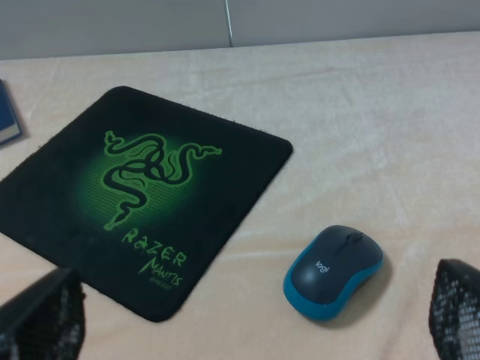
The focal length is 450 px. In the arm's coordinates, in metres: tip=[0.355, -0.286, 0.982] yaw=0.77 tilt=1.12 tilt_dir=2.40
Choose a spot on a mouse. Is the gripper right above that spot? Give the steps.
Mouse: pixel (342, 258)
Spot straight below the gripper: below the picture
Offset right in the picture ~ 0.054 m
Offset up in the picture ~ 0.144 m
Picture right, in the arm's axes = (cos(yaw), sin(yaw)) = (cos(0.77), sin(0.77)) = (0.718, 0.696)
Picture up, in the arm's axes = (-sin(yaw), cos(yaw)) = (-0.696, 0.718)
Move = offset right * picture right + offset up * picture up = 0.054 * (0.718, 0.696) + 0.144 * (-0.696, 0.718) = (-0.061, 0.141) m
Target = tip + move = (0.355, -0.286) + (-0.061, 0.141) = (0.294, -0.145) m
Distance to move = sqrt((-0.061)**2 + 0.141**2) = 0.154 m
Lined up (within 0.02 m)? 0.154 >= 0.02, so no
